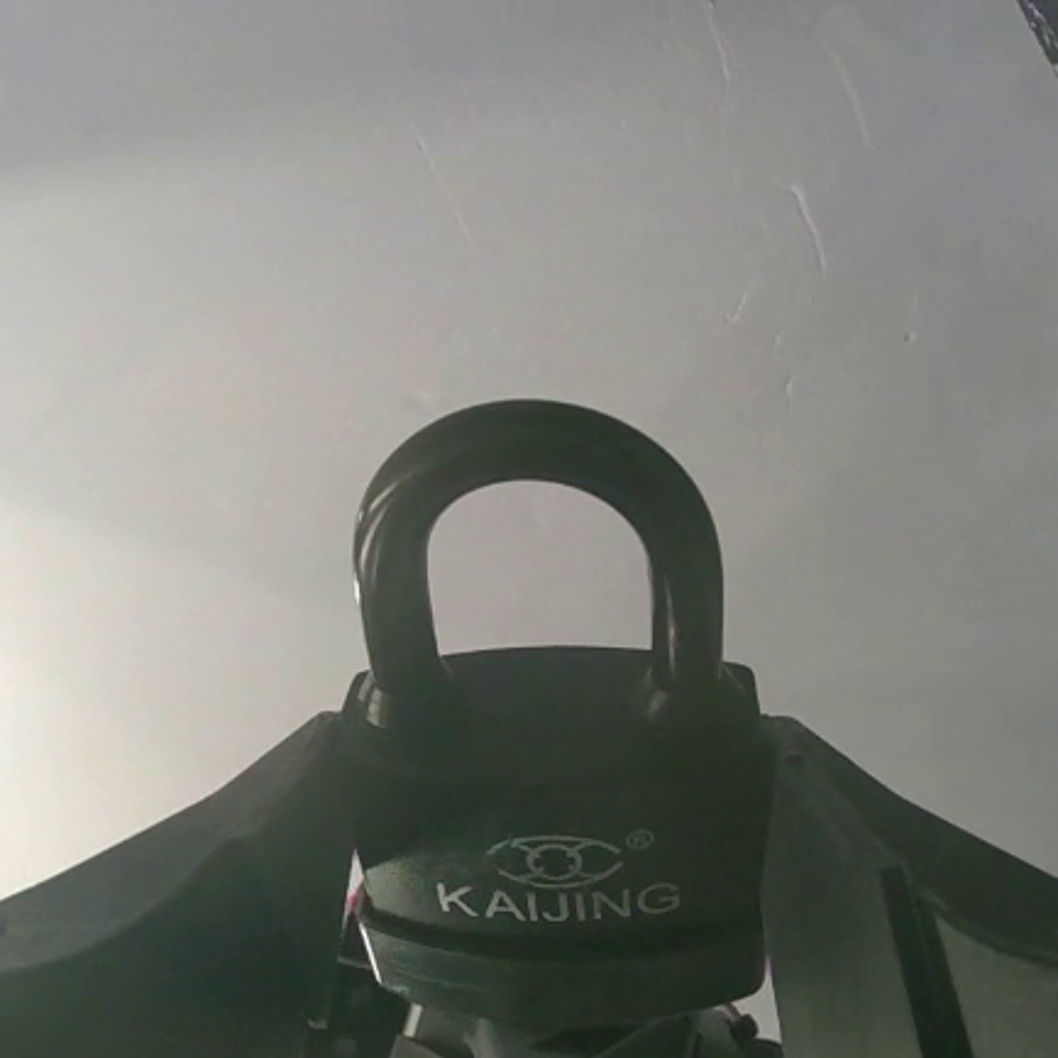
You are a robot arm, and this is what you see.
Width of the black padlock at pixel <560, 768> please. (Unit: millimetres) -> ~54 millimeters
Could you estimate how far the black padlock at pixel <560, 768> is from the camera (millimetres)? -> ~128 millimeters
